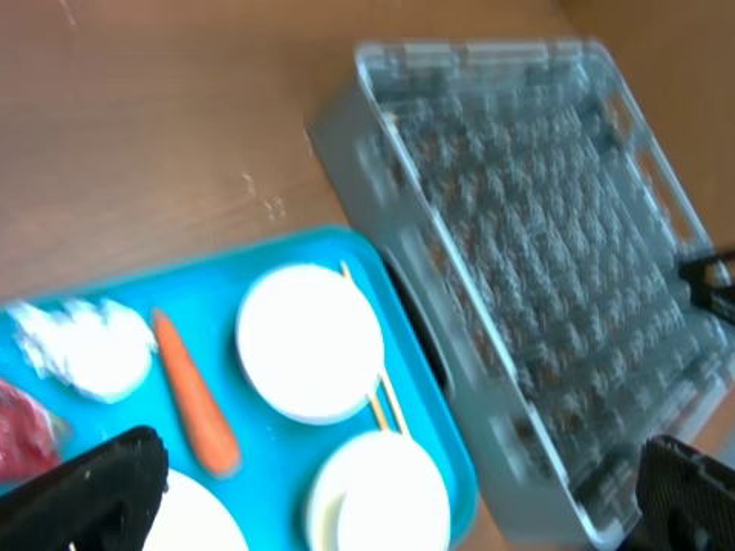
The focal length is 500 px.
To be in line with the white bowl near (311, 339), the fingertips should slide 0.072m to the left.
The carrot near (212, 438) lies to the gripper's left.
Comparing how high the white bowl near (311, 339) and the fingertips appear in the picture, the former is higher.
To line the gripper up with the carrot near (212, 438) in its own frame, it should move 0.134m to the left and 0.184m down.
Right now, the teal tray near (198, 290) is 0.349m from the gripper tips.
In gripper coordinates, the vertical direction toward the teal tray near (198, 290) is down.
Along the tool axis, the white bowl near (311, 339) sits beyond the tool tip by 0.263m.
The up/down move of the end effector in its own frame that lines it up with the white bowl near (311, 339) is 0.147m down.
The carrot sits 0.349m from the camera.
